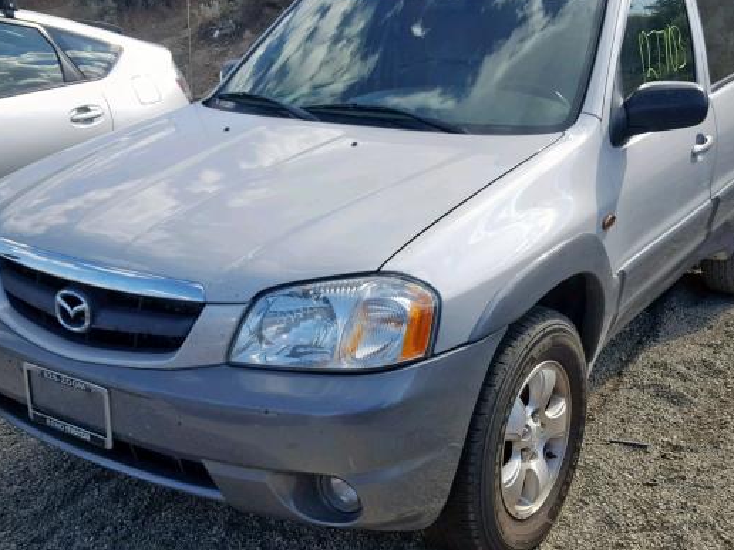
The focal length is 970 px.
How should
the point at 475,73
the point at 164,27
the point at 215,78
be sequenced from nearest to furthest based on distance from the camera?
the point at 475,73, the point at 215,78, the point at 164,27

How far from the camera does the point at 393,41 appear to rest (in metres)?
3.68

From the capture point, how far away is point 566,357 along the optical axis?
9.76 feet

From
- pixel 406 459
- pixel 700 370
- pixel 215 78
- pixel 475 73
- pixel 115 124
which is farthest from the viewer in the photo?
pixel 215 78

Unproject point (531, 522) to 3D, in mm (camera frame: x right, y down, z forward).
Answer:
(500, 753, 2974)

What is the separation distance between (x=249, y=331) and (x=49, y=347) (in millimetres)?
629

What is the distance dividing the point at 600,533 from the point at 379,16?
2098 mm

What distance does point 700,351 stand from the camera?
4.45m

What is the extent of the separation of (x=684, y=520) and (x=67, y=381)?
1.99 m

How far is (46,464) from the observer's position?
11.6 feet

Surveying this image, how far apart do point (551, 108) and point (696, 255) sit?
4.24 ft

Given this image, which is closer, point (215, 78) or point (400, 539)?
point (400, 539)

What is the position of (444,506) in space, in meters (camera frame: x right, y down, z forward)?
(0.21, 0.64, 2.68)

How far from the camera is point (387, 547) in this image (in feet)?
10.0

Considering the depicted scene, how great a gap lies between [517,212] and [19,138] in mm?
3255

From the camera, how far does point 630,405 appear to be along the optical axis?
3.96m

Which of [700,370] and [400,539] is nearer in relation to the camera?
[400,539]

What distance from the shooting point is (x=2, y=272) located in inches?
115

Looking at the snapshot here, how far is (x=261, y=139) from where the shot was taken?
3338mm

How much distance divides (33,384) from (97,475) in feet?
2.63

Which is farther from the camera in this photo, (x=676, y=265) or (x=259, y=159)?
(x=676, y=265)

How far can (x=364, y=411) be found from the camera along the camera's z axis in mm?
2357

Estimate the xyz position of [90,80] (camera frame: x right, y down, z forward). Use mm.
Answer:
(-1581, -1114, 5567)
